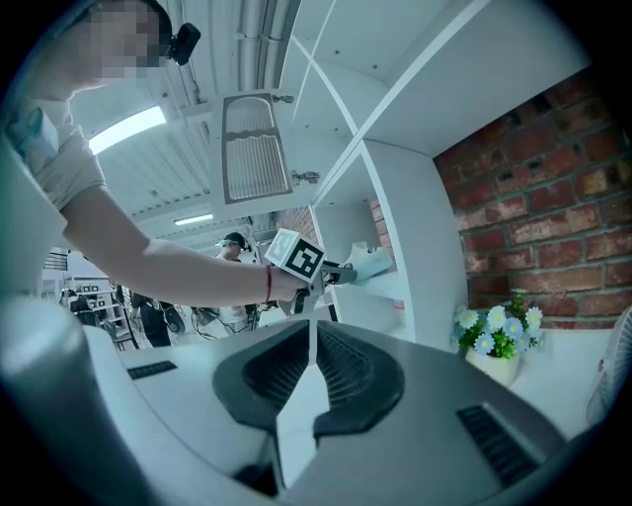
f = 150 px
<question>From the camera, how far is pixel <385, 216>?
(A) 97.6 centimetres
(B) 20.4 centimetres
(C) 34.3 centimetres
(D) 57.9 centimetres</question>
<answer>(B)</answer>
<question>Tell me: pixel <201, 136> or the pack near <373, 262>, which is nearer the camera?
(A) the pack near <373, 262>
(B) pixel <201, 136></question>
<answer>(A)</answer>
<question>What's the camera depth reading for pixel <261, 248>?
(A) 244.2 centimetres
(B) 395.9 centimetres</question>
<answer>(A)</answer>
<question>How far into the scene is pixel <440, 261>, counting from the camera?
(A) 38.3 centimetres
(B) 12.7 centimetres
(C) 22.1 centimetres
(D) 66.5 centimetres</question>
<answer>(C)</answer>
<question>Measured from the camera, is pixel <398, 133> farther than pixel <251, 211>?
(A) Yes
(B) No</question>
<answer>(B)</answer>
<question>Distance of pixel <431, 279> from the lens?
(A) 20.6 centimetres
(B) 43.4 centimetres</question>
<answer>(A)</answer>
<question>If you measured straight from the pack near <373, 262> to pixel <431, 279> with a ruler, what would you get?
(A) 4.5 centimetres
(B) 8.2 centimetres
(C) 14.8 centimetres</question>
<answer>(C)</answer>
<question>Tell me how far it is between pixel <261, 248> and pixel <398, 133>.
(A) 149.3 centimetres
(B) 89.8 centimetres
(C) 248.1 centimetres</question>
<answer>(C)</answer>
